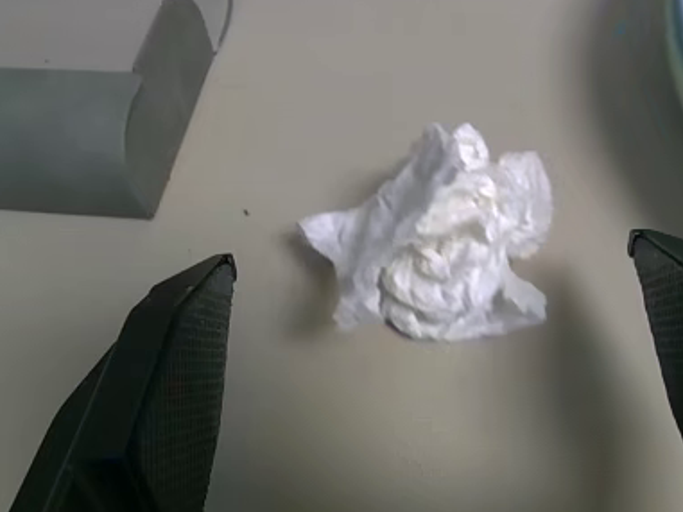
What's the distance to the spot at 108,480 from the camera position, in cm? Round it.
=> 8 centimetres
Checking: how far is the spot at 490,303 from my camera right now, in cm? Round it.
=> 14 centimetres
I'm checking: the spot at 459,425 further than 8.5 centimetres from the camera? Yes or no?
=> yes
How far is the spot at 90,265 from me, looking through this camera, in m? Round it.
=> 0.17 metres
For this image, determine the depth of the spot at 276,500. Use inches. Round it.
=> 5 inches
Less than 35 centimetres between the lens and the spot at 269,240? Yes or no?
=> yes
